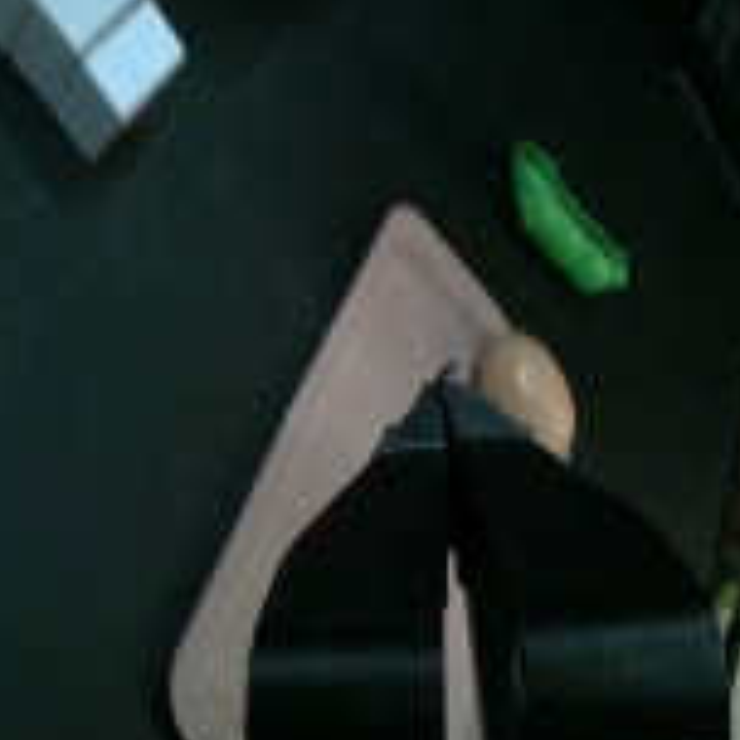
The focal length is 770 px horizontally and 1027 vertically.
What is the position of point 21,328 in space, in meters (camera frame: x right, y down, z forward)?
(-0.127, -0.012, 0.286)

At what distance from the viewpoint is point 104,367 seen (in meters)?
0.30

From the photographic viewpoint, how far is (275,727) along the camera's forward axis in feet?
0.24

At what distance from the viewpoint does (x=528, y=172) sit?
0.43 meters

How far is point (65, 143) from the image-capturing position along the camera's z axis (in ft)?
1.00

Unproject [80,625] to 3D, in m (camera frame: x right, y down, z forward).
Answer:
(-0.102, 0.067, 0.278)

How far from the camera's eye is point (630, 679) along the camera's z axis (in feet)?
0.24

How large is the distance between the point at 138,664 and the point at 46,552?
45 mm

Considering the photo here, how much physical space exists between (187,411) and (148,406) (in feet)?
0.05

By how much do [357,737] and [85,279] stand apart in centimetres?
26.0

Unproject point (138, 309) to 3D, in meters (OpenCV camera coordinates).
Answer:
(-0.093, -0.019, 0.312)

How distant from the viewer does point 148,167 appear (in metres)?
0.32

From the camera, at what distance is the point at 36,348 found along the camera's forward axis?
28.8cm

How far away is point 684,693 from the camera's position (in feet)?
0.24

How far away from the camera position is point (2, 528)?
272 mm
